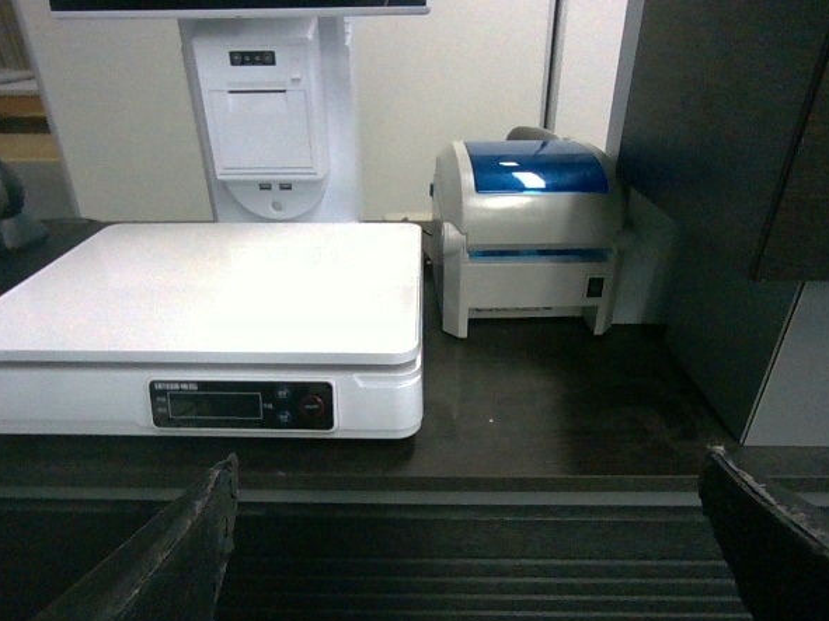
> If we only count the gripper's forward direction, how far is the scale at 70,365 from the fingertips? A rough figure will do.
0.26 meters
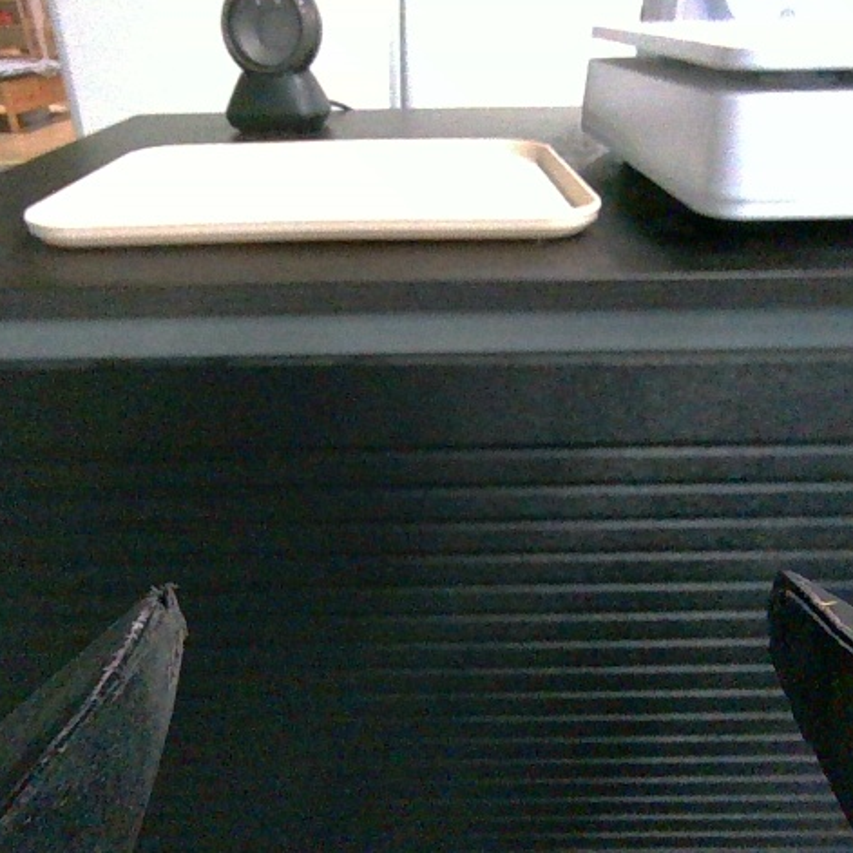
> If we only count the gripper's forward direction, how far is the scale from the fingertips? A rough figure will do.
0.26 meters
